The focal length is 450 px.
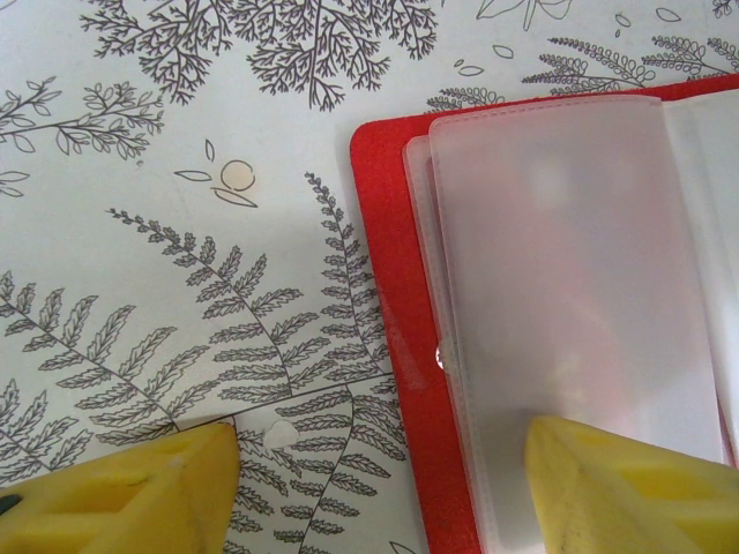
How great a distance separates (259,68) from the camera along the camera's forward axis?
0.10 meters

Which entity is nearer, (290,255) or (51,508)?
(51,508)

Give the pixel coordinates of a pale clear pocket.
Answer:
(566, 255)

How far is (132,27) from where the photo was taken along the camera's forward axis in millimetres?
102

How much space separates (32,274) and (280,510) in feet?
0.24

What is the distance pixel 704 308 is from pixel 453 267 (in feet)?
0.20

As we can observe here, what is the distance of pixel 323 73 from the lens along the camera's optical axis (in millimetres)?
106

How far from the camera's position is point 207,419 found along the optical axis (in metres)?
0.10

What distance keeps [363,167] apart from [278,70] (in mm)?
31

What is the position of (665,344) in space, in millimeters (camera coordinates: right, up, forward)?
(67, -15, 102)

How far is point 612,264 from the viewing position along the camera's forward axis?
0.10m

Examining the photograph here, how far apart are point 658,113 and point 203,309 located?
116 mm

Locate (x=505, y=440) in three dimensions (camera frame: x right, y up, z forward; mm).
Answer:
(28, -35, 97)

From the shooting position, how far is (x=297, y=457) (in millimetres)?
97

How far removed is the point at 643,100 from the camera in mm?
107

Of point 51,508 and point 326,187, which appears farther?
point 326,187

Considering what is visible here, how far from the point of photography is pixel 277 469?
3.80 inches
